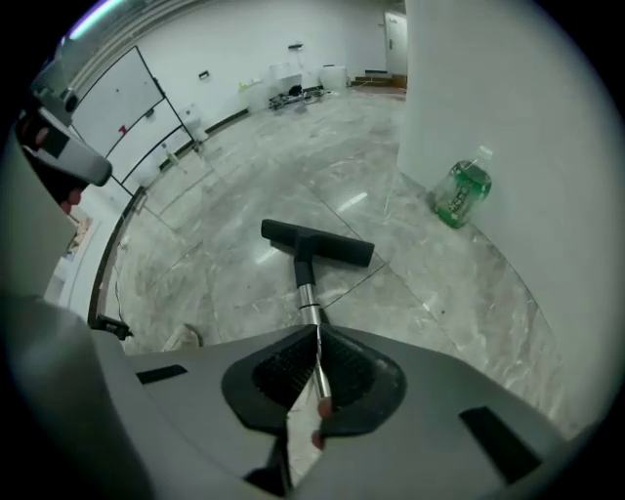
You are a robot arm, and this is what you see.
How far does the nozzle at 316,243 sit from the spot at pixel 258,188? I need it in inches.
15.6 in.

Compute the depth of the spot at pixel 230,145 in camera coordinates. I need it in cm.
100.5 cm.

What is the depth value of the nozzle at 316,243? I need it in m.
0.295 m.

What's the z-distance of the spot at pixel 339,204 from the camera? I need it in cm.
40.3 cm.

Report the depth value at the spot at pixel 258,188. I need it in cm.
52.7 cm.

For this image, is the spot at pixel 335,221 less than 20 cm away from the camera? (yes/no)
No.

